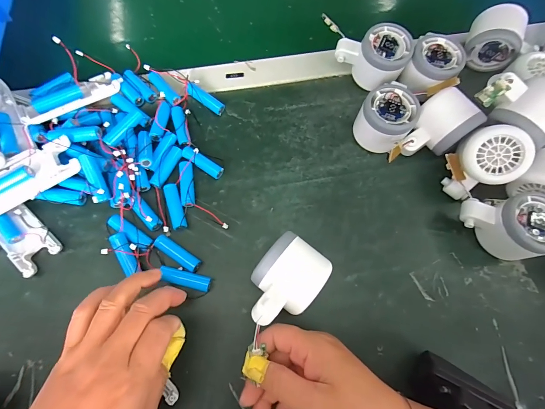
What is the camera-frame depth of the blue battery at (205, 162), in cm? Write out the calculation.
Opposite edges: (183, 148), (221, 175)
Physical span across the view: about 5.3 cm
Span in the image = sqrt((221 - 183)^2 + (175 - 148)^2) = 47 px
Focal length: about 290 px
Distance = focal length * physical span / span in the image = 290 * 5.3 / 47 = 32.7 cm
